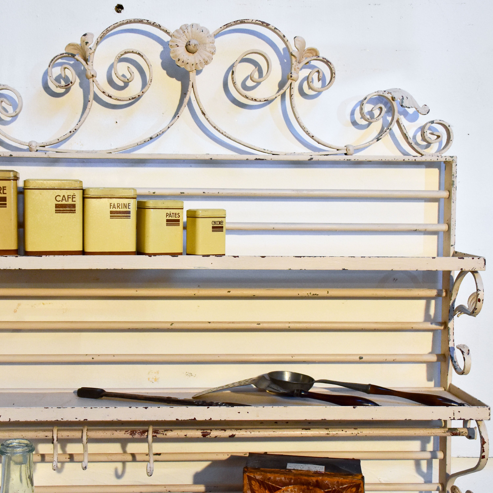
How far is the metal spatula from where the picture was taken in metres?
Answer:
1.26
distance from camera to the wooden dowel rod near (193, 436) in metres?
Answer:
1.28
In this picture, how far from the camera is the spot at pixel (49, 162) in metres?
Answer:
1.32
Range to the spot at pixel (305, 75) in metres?
Answer:
1.36
